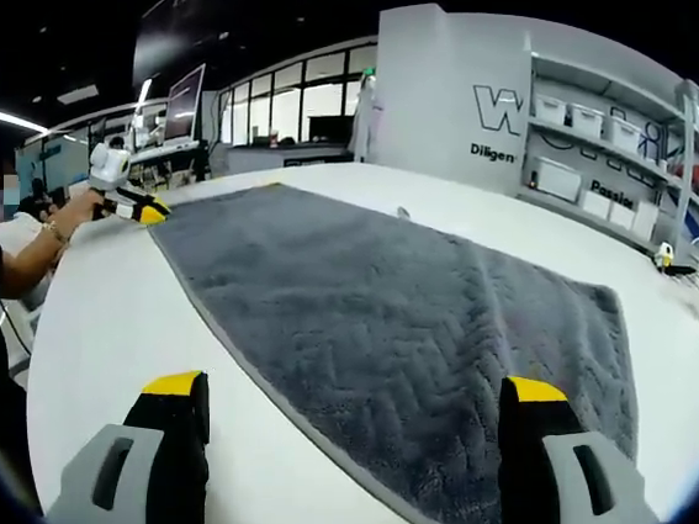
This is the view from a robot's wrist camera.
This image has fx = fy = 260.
[INFO] the point at (435, 328) camera range: 187 millimeters.
[INFO] the point at (499, 154) behind the point at (457, 206) (depth): 1521 millimeters.
[INFO] estimated depth of the point at (264, 338): 170 millimeters.
